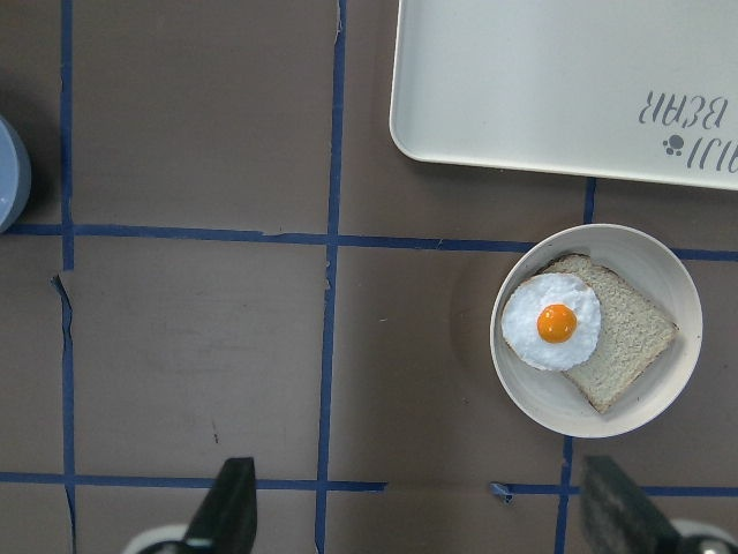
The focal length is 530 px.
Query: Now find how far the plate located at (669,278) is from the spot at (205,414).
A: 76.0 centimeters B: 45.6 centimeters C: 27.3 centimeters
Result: B
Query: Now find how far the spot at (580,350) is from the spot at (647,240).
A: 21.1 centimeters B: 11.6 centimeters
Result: B
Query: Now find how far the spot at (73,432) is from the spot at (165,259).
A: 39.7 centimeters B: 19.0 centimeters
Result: B
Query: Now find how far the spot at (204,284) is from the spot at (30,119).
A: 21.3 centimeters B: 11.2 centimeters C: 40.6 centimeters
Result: A
